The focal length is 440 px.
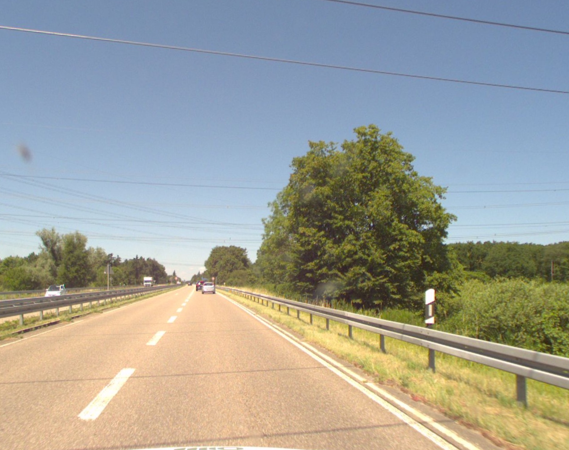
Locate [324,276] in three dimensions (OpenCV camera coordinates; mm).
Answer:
(2146, 3028, 26338)

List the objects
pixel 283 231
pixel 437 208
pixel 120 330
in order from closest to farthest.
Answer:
pixel 120 330
pixel 437 208
pixel 283 231

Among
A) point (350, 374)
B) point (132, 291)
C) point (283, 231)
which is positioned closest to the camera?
point (350, 374)

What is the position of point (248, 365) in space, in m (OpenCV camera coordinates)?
(-0.66, 2.50, 7.69)

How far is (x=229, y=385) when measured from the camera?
6158 millimetres

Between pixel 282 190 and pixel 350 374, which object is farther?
pixel 282 190

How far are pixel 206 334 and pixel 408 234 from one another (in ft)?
51.9

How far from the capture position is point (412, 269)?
25348 mm

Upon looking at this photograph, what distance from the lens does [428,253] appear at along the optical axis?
26579mm

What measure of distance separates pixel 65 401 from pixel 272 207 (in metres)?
31.5

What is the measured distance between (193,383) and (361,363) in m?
3.16

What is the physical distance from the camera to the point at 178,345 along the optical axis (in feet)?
32.3

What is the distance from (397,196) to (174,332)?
16551mm

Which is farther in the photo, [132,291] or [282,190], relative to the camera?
[132,291]

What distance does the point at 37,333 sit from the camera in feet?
39.6

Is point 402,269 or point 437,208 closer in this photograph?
point 402,269

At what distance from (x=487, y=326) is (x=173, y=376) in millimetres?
14713

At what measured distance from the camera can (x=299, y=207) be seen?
28.9 meters

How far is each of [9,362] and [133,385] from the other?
3601 millimetres

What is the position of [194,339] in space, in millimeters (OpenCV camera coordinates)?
(-2342, 2950, 10973)

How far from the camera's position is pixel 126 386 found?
5871 millimetres

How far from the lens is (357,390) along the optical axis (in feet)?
20.0

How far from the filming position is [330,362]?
8082 mm
